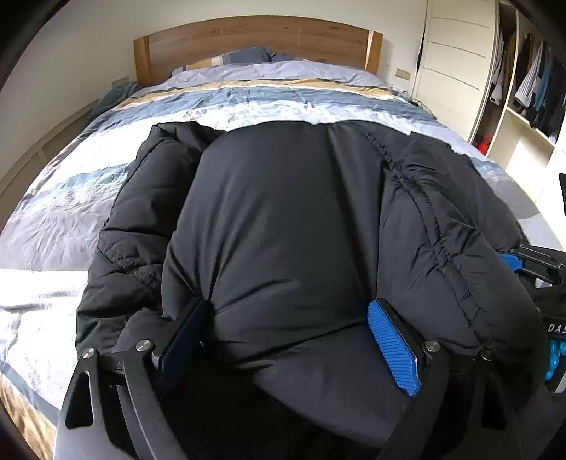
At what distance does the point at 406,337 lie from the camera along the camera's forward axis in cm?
7.2

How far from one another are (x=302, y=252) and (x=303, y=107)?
2.018 ft

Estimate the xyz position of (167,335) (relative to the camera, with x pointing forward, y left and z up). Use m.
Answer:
(0.070, 0.046, -0.036)

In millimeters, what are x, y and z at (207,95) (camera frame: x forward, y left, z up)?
(693, 321, 597)

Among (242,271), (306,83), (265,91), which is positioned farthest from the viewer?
(306,83)

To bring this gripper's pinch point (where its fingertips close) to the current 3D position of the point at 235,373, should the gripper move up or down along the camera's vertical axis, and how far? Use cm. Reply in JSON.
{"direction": "down", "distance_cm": 2.3}

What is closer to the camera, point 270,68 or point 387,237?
point 387,237

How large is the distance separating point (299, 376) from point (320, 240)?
6.7 cm

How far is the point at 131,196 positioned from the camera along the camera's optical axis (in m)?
0.139

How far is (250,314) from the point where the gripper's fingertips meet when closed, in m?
0.040

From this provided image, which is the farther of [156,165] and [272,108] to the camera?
[272,108]

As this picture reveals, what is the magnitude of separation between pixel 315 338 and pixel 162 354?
0.213 feet

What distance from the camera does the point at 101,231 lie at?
5.12 inches

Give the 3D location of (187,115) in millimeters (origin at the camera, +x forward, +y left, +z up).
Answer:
(503, 285, 364)

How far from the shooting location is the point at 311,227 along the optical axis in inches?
4.46

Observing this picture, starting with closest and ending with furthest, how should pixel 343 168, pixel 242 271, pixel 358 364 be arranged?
pixel 358 364 < pixel 242 271 < pixel 343 168

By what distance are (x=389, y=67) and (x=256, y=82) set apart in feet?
4.495

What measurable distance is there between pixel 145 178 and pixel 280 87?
94.2cm

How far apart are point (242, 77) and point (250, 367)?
1.352 m

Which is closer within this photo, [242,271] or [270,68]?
[242,271]

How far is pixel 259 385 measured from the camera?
0.080 metres

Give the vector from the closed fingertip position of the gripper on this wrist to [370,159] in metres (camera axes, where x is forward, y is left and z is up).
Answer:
(0.011, -0.061, 0.095)

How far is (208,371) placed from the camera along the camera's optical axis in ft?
0.258

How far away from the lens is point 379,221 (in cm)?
12.5

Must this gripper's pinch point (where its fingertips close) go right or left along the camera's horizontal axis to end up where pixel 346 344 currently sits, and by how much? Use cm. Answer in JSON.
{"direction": "right", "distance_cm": 2.7}

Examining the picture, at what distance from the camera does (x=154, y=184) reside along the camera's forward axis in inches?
5.65

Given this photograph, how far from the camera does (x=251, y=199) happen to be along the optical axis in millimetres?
116
